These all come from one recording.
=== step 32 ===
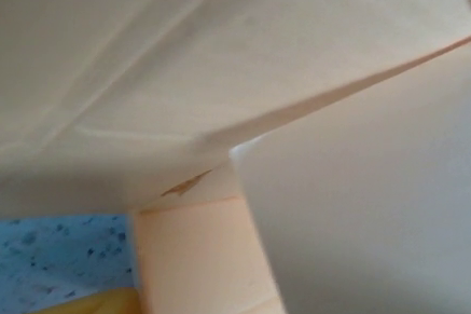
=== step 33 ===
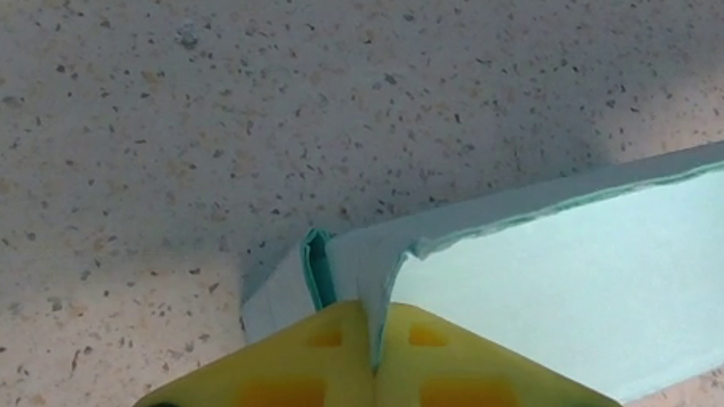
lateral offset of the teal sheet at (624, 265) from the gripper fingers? It's 48 mm to the right.
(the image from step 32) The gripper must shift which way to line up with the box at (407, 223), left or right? Right for the box at (407, 223).
